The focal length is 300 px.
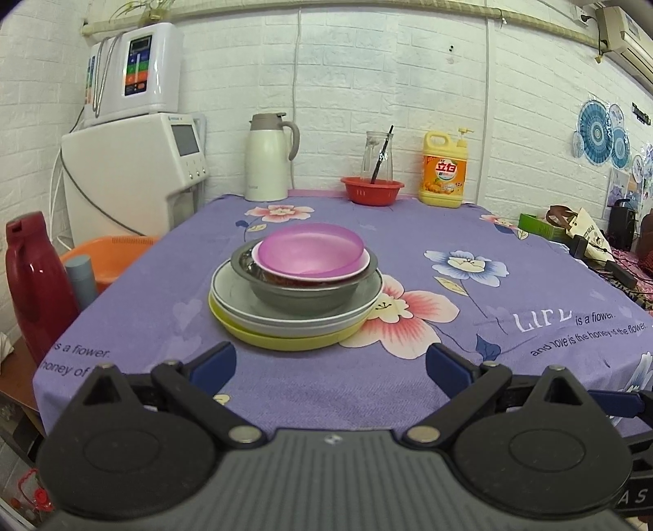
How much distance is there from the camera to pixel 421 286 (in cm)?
38.8

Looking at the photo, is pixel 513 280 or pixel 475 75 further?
pixel 475 75

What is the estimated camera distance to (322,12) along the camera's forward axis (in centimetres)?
71.4

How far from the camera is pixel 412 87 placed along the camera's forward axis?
0.845 metres

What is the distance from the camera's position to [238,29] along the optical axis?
0.714m

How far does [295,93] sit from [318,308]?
829 millimetres

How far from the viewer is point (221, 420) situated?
0.207 feet

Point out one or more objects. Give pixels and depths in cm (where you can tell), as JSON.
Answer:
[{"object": "pink bowl", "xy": [310, 250], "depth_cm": 29.4}, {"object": "yellow plate", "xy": [285, 342], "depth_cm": 24.8}, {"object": "purple flowered tablecloth", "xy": [409, 253], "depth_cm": 49.7}, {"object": "glass jar", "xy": [377, 156]}, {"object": "red flask", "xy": [32, 281]}, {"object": "red basket", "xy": [372, 190], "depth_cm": 79.6}]

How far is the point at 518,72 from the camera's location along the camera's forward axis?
0.813 m

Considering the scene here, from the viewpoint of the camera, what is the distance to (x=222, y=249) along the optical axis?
0.472 meters

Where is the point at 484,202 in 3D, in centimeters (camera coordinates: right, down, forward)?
(55.4, -25.8, 102.6)

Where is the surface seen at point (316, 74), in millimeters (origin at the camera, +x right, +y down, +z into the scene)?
(-63, -620, 811)

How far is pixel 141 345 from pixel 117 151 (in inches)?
27.02

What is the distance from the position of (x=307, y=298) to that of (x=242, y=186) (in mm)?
804

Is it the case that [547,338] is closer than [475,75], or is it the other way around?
[547,338]

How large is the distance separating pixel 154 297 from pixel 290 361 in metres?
0.201

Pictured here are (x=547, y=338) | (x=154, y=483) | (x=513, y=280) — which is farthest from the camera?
(x=513, y=280)

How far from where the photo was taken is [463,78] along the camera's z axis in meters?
0.832
